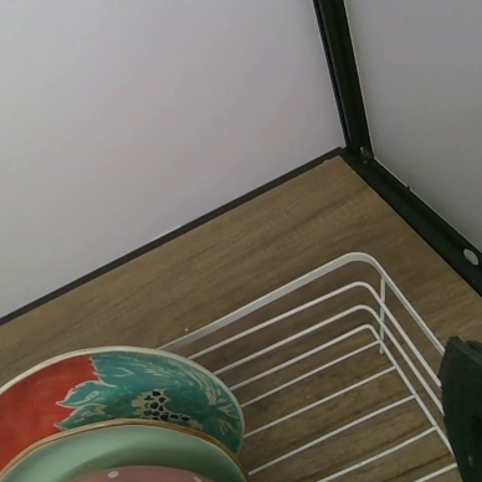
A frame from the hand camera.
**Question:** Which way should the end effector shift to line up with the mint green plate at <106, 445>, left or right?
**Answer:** left

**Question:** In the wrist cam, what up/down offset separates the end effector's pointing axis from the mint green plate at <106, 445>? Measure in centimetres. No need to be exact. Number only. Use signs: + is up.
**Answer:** -21

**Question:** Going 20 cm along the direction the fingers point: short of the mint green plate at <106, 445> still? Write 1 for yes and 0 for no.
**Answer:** 0

